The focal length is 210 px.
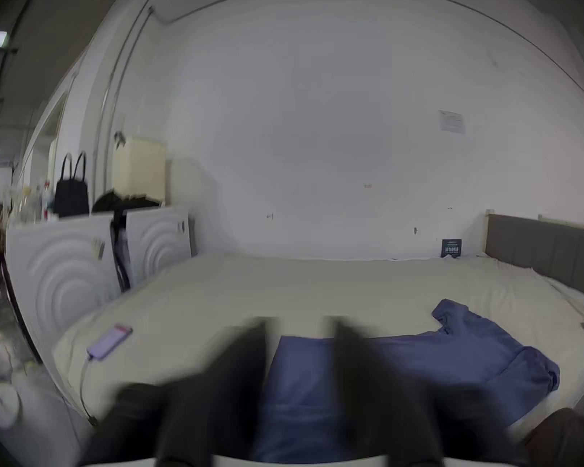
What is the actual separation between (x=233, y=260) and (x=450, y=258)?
4.583 feet

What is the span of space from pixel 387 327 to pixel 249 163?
1.275m

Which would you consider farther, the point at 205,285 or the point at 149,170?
the point at 149,170

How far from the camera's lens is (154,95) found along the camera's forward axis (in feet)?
4.682

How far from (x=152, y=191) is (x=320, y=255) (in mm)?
1281

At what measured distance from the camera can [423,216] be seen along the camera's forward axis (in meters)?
1.186

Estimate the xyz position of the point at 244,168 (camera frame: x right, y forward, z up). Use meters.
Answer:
(-0.332, 1.371, 0.451)

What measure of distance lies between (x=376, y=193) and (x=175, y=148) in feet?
5.283

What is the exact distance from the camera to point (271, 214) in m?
1.383

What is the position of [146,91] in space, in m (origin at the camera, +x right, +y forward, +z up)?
(-1.531, 1.436, 1.463)

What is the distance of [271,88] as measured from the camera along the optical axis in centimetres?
124.4

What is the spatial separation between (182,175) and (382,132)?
60.44 inches

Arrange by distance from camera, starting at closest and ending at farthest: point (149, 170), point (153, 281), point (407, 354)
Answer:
point (407, 354), point (153, 281), point (149, 170)

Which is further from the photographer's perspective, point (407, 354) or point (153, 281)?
point (153, 281)

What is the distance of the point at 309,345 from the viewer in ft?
1.424

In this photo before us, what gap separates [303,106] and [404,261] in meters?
1.209

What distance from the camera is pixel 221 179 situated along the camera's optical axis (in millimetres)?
1418

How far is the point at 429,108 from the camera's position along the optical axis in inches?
41.23

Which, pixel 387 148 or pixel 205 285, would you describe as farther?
pixel 387 148

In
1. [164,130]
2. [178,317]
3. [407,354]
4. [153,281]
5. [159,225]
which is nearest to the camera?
[407,354]

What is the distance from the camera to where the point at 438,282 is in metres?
0.760

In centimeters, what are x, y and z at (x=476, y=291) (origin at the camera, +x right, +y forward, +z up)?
(76.2, 60.3, -24.6)

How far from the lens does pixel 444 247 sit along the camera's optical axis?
3.871ft
